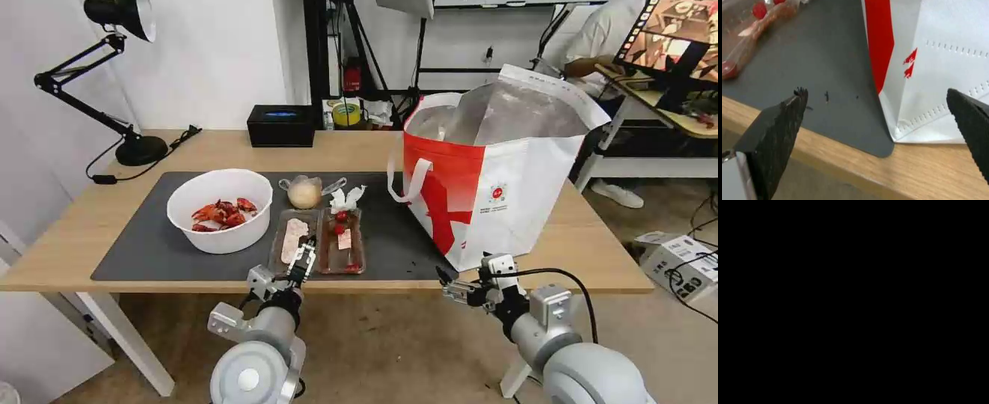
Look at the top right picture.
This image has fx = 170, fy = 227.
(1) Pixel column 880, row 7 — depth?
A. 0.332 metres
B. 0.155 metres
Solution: B
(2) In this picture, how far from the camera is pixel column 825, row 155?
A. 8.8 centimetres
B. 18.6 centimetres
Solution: B
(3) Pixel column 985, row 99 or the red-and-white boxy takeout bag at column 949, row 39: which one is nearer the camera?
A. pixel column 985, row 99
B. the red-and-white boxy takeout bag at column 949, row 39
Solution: B
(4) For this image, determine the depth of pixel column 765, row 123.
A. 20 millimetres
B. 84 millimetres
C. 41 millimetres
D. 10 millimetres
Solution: B
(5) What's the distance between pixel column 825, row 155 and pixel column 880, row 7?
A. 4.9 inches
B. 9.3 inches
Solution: A
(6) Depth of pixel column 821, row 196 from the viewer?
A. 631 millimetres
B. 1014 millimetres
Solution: B
